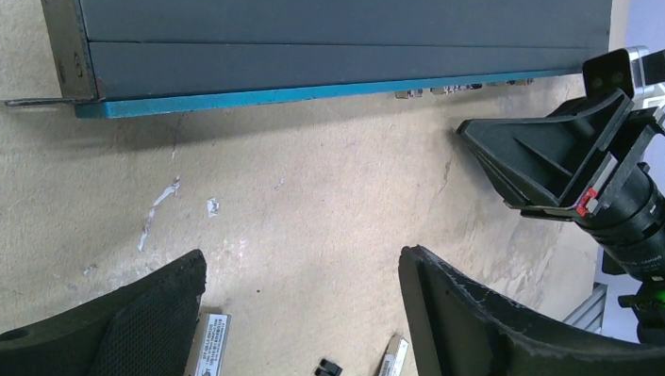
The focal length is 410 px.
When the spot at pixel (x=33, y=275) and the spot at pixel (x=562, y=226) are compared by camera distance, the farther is the spot at pixel (x=562, y=226).
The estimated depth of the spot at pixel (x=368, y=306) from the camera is 27 cm.
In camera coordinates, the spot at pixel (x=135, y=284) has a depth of 10 cm.
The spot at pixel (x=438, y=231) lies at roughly 31 cm from the camera.
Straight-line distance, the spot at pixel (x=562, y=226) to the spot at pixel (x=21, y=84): 54 cm.
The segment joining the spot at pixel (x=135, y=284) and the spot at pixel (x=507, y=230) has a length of 37 cm.
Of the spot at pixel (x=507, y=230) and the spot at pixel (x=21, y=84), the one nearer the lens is the spot at pixel (x=21, y=84).
